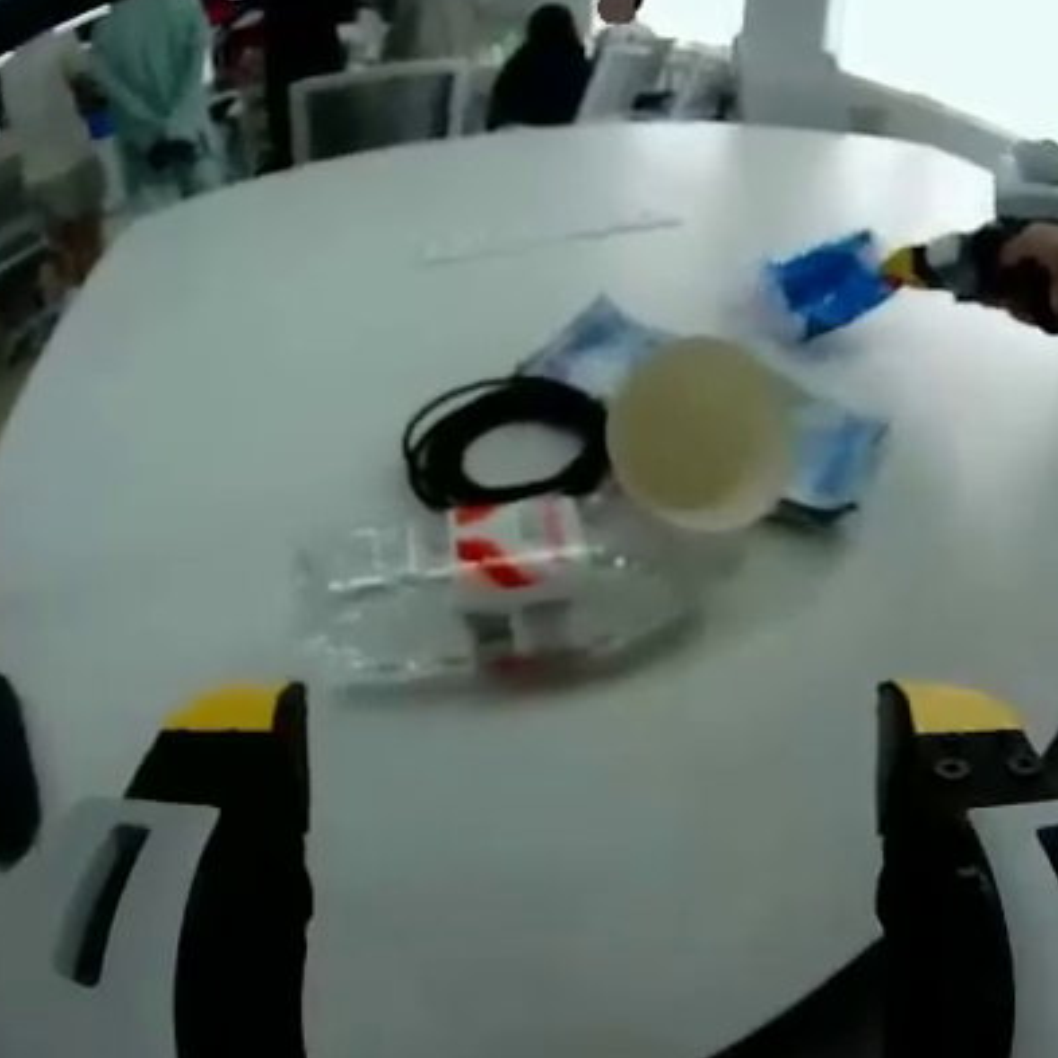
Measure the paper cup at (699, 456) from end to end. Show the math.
Real span ≈ 7.0 cm
Endpoints: (699, 337), (699, 531)
Apparent span = 531 − 337 = 194 px
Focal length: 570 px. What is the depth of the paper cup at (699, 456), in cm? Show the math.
Distance from the camera = focal length × real span / apparent span = 570 × 7.0 / 194 = 20.6 cm
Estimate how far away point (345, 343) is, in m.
0.394
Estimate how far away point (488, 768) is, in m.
0.183
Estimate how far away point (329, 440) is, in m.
0.314
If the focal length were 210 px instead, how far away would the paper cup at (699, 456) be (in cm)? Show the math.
Distance from the camera = focal length × real span / apparent span = 210 × 7.0 / 194 = 7.6 cm
